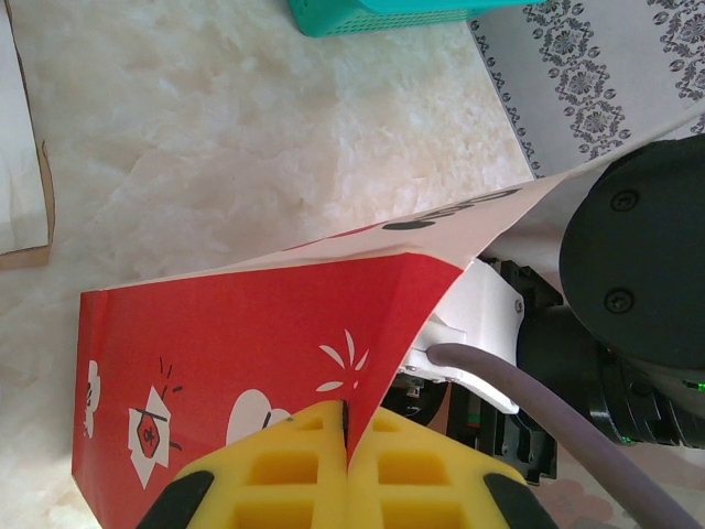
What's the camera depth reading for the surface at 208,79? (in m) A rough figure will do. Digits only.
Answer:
0.36
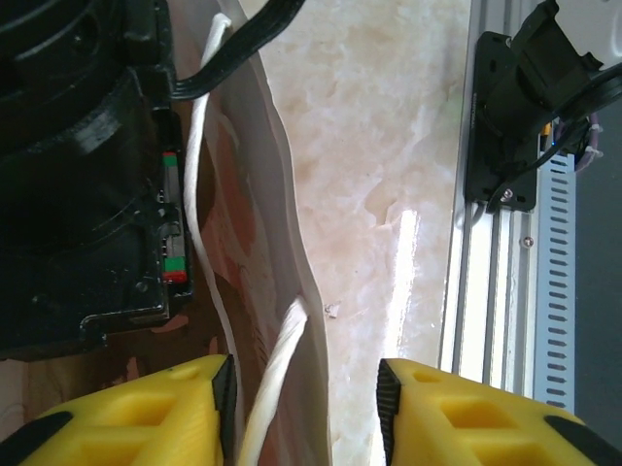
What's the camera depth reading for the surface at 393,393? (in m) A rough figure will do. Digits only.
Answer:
0.08
